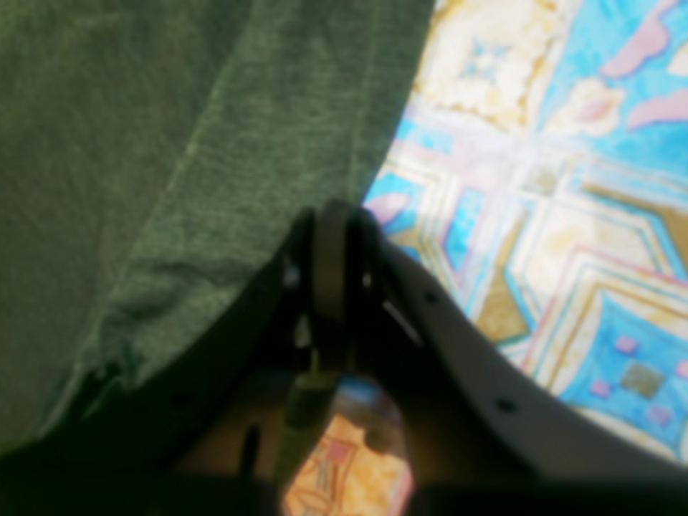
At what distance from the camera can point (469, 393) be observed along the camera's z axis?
5.9 cm

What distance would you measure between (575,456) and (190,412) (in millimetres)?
51

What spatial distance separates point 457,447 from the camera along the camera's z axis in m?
0.065

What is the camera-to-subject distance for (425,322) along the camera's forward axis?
0.241 ft

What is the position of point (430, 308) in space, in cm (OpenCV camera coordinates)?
(1.7, 1.0, 7.8)

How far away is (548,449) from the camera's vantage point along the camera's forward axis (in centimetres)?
5.0

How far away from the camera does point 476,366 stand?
2.52 inches

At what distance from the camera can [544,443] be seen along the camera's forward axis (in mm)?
51

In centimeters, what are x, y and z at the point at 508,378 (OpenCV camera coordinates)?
(2.6, 1.9, 6.2)

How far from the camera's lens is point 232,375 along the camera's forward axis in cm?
6.2

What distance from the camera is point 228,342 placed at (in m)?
0.070

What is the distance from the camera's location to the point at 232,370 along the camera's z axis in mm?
63

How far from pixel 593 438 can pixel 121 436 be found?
6.2 centimetres

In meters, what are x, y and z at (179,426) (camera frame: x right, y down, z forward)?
(-0.022, 0.023, 0.052)
